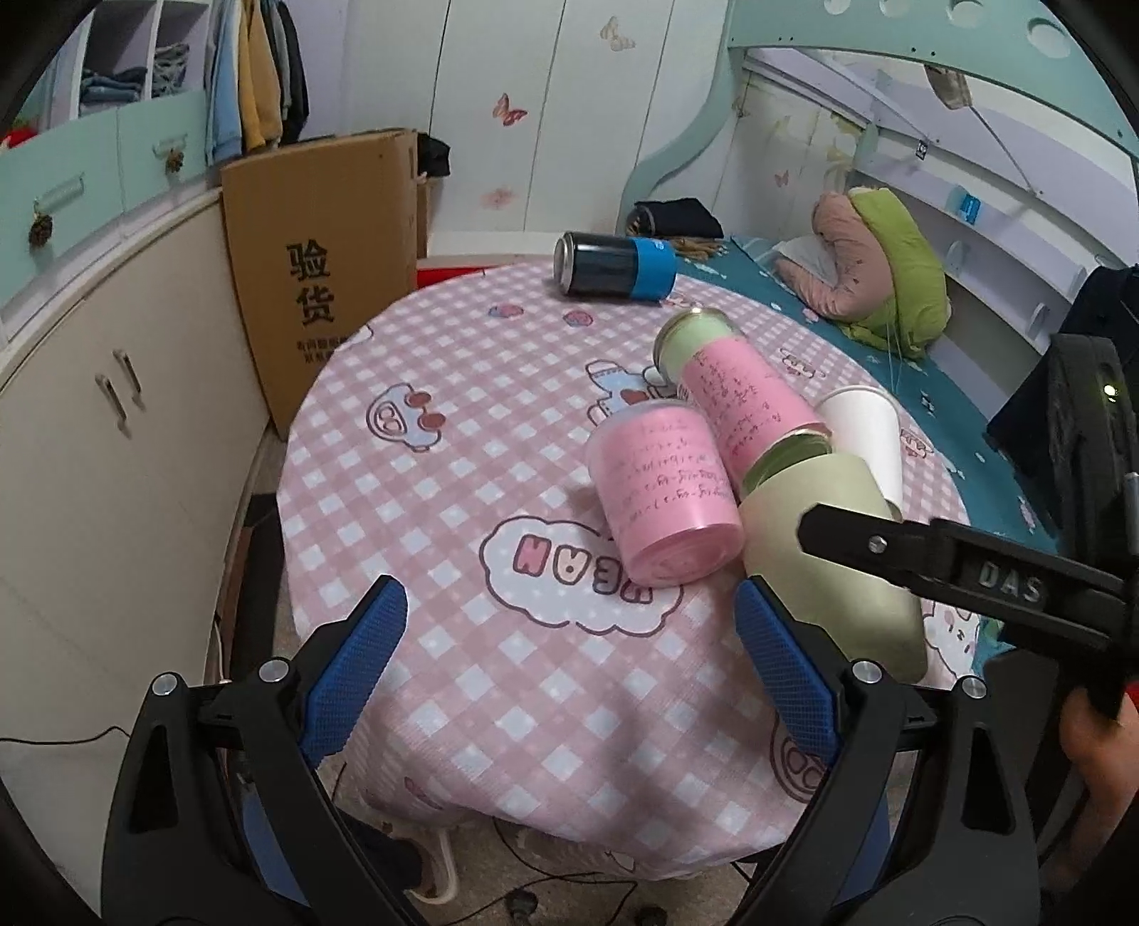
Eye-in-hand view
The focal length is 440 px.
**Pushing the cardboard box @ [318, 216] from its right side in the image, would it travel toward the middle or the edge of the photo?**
the edge

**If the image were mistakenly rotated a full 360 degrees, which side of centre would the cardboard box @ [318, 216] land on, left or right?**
left

